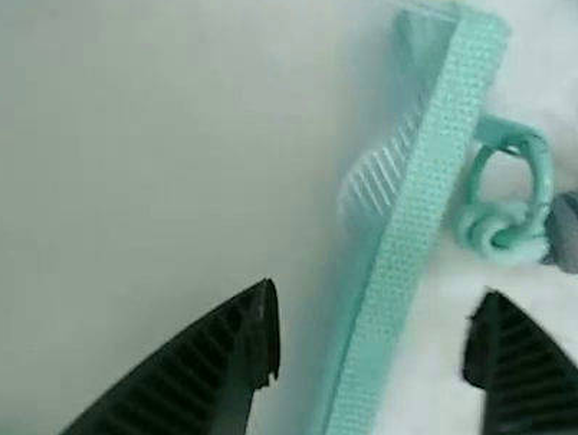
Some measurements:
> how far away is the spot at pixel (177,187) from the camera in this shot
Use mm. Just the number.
155
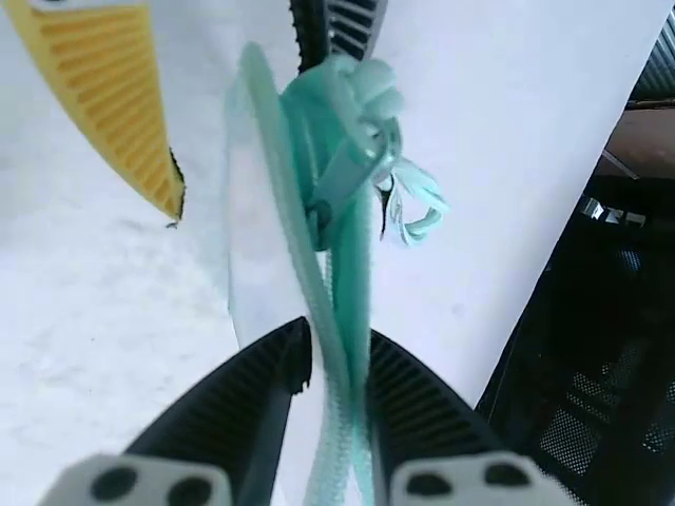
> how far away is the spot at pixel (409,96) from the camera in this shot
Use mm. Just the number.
351
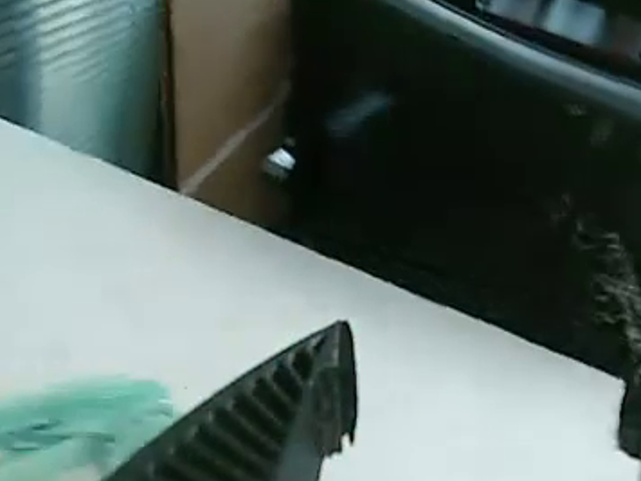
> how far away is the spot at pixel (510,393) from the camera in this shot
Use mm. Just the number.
502
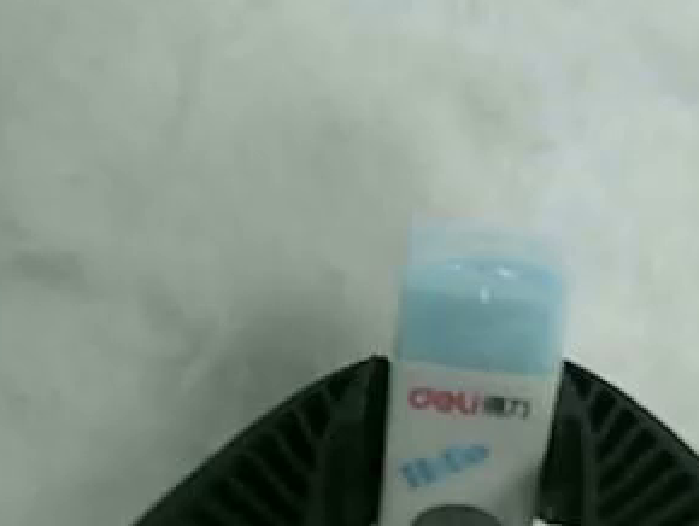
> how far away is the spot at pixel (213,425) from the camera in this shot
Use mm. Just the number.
147
